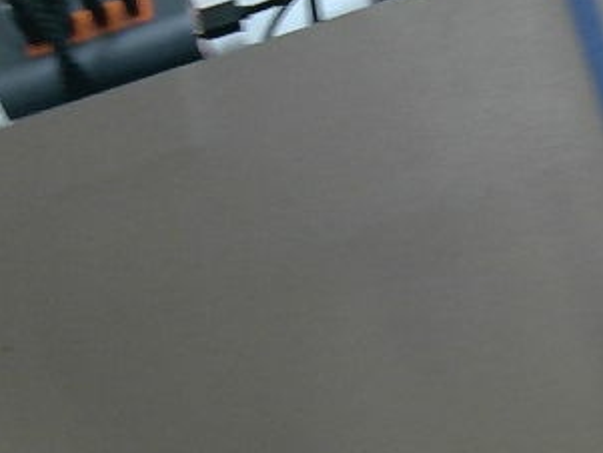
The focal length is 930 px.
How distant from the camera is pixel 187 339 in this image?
305 millimetres

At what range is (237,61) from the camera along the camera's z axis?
0.329m

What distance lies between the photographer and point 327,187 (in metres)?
0.310

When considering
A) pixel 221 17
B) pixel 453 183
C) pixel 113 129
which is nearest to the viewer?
pixel 453 183

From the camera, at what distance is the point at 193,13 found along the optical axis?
0.354 metres

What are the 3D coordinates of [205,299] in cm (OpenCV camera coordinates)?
(-3.1, 2.4, 30.7)

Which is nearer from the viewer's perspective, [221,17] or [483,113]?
[483,113]

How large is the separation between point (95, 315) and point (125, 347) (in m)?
0.015

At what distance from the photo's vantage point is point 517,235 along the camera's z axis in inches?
11.53

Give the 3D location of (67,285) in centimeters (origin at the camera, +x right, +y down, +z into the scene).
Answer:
(-7.7, 2.0, 31.8)

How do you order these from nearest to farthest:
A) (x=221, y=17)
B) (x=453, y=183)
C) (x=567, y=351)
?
(x=567, y=351) → (x=453, y=183) → (x=221, y=17)

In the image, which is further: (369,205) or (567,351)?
(369,205)

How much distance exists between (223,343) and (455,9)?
137 millimetres

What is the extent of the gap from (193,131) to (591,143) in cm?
13.4

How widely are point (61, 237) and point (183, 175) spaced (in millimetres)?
46

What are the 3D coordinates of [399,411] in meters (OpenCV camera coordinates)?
(0.030, 0.058, 0.285)

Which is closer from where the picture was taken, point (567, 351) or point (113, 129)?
point (567, 351)

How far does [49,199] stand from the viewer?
32.7cm

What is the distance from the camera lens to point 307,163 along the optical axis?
0.313m

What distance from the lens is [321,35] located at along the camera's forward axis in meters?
0.325

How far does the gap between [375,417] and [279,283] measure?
54 mm

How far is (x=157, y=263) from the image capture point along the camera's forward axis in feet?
1.030

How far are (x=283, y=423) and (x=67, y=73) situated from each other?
0.504ft
